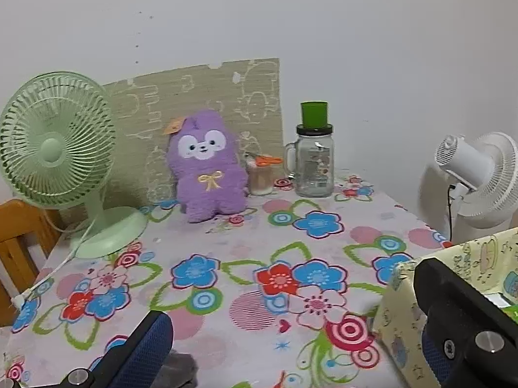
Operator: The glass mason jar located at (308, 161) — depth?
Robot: around 57.1cm
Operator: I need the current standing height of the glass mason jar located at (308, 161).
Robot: around 12.8cm
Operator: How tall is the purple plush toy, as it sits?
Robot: around 16.4cm
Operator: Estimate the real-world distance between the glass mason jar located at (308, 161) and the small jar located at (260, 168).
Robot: around 9.9cm
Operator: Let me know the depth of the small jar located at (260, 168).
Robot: around 59.5cm
